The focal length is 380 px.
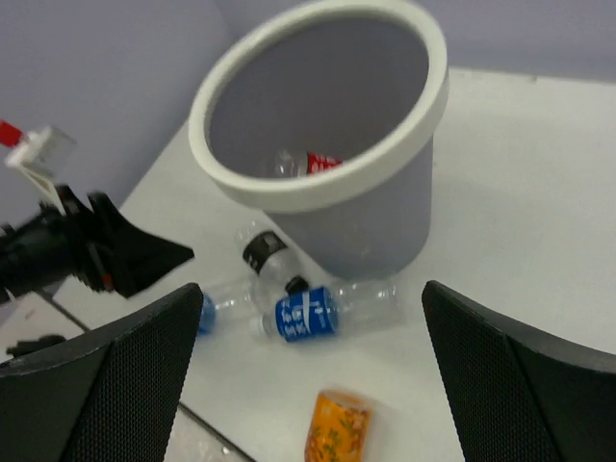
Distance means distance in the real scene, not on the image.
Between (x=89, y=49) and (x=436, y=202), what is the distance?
67.4cm

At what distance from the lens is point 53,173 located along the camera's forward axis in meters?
0.322

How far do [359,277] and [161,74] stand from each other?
64.7cm

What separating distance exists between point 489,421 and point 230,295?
53.2 cm

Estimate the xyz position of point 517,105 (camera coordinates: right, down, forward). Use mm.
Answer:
(319, -209, 594)

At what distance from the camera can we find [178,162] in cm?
78.8

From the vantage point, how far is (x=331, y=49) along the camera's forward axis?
43.8 cm

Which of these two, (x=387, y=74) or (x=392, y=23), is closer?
(x=392, y=23)

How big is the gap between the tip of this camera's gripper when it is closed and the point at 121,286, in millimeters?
263

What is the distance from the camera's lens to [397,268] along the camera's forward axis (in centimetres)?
51.2

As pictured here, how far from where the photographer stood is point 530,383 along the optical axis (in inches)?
2.96

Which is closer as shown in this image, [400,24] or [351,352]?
[400,24]

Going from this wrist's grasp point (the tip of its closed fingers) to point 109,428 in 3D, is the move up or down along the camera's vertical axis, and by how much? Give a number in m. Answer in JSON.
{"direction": "down", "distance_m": 0.024}

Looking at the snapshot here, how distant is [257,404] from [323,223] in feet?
0.949

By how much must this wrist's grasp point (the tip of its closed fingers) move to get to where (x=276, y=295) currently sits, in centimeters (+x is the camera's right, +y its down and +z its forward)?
(-5.7, 7.1, 42.1)

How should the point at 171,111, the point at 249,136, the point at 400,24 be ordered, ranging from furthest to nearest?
the point at 171,111 → the point at 249,136 → the point at 400,24

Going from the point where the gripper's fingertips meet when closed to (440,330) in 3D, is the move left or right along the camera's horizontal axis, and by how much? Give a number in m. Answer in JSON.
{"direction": "right", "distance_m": 0.044}

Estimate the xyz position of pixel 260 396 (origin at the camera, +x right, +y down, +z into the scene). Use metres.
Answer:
(-0.075, 0.214, 0.508)

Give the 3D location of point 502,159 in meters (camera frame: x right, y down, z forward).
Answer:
(0.277, -0.115, 0.558)

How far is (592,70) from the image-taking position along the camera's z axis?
0.585 m

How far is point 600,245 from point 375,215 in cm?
30.7

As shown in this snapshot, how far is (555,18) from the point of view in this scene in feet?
1.824

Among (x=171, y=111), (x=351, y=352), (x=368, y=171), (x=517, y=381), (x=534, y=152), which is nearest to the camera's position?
(x=517, y=381)

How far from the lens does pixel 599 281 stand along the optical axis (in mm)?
444

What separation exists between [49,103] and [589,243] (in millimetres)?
870

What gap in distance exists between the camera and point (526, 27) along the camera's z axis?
585 millimetres

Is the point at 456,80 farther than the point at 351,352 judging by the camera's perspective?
Yes
